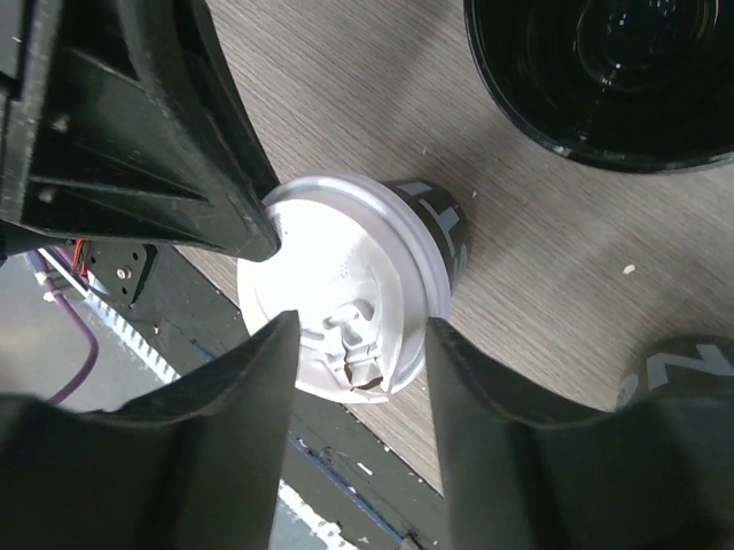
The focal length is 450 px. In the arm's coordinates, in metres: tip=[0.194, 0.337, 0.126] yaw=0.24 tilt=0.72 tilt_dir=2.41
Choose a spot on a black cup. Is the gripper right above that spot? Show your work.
Black cup: pixel (621, 85)
Going straight down, the gripper lands at: (370, 320)
Offset right in the image ≈ 0.067 m
Offset up in the image ≈ 0.081 m
Image right, in the arm's axes = (cos(yaw), sin(yaw)) = (cos(0.24), sin(0.24)) = (0.971, 0.238)
Image up, in the arm's axes = (-sin(yaw), cos(yaw)) = (-0.238, 0.971)
Move = offset right × image right + offset up × image up = 0.067 × (0.971, 0.238) + 0.081 × (-0.238, 0.971) = (0.046, 0.095) m
New position = tip + move = (0.194, 0.337) + (0.046, 0.095) = (0.240, 0.432) m
Distance to move = √(0.046² + 0.095²) = 0.106 m
Lined up (within 0.02 m)? 0.106 ≥ 0.02, so no
